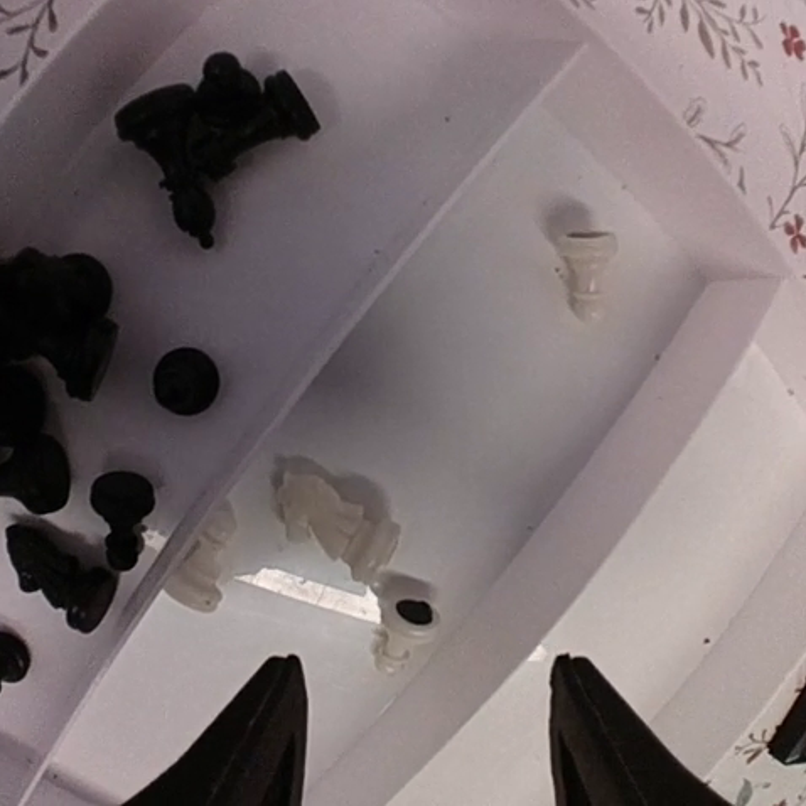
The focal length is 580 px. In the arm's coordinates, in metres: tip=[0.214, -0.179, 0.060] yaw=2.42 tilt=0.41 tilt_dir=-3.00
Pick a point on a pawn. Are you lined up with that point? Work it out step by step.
Pawn: pixel (5, 658)
Going straight down, the gripper lands at: (373, 566)
Error right in the image ≈ -0.106 m
Error up in the image ≈ -0.024 m
Image right, in the arm's axes = (cos(yaw), sin(yaw)) = (cos(2.42), sin(2.42)) = (-0.751, 0.661)
Image up, in the arm's axes = (-sin(yaw), cos(yaw)) = (-0.661, -0.751)
Move = error right × image right + error up × image up = -0.106 × (-0.751, 0.661) + (-0.024) × (-0.661, -0.751) = (0.095, -0.052) m
Target = tip + move = (0.214, -0.179) + (0.095, -0.052) = (0.309, -0.231) m
Distance to move = √(0.095² + (-0.052)²) = 0.108 m
Lined up (within 0.02 m)? 0.108 ≥ 0.02, so no
